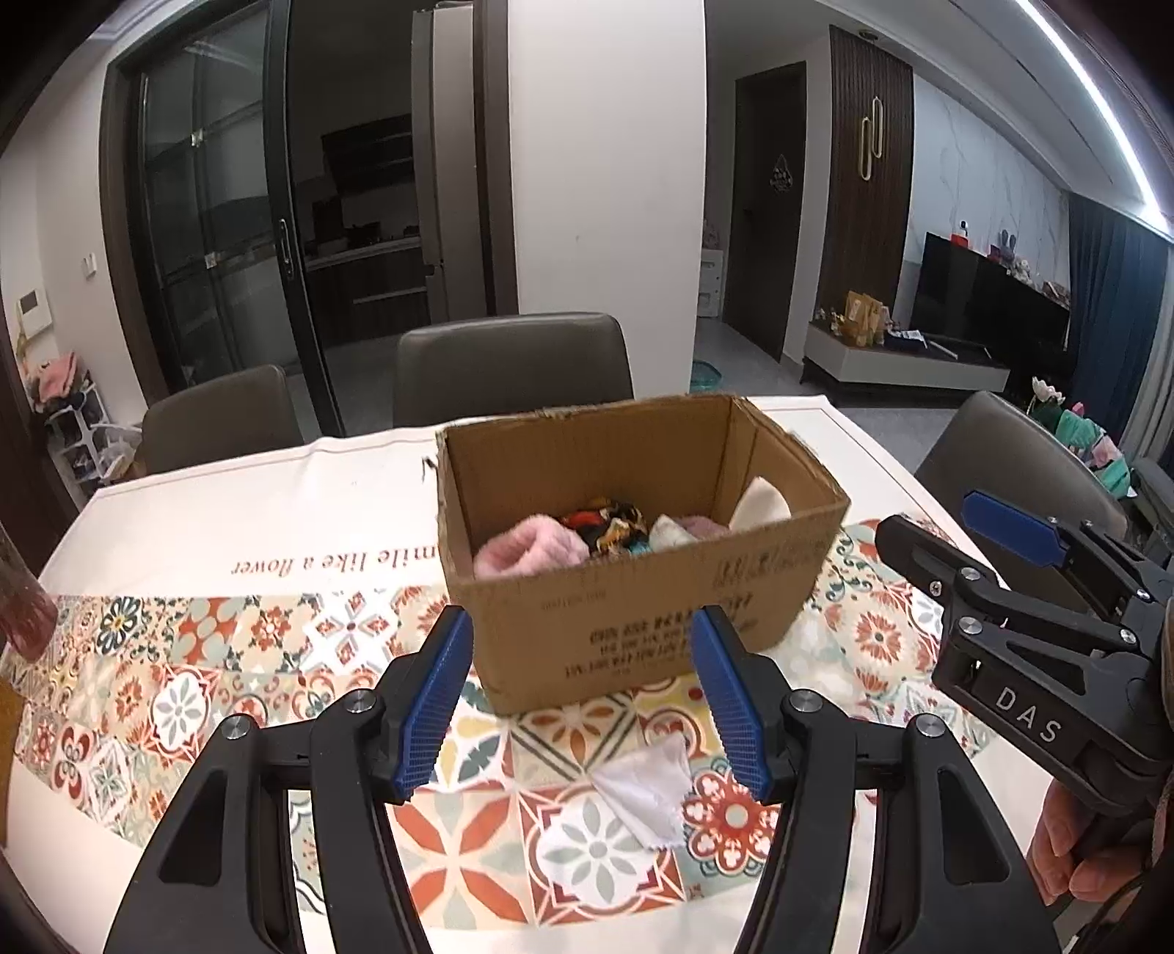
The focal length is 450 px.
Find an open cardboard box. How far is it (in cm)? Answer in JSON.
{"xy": [639, 624], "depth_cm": 24.5}
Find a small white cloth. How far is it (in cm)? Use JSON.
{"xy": [646, 797], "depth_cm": 22.5}
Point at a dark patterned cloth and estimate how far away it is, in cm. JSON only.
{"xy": [606, 525], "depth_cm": 34.2}
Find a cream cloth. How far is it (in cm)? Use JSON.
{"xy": [764, 503], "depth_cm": 30.5}
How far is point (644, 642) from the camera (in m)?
0.26
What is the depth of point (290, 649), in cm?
32.3
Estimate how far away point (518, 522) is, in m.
0.36
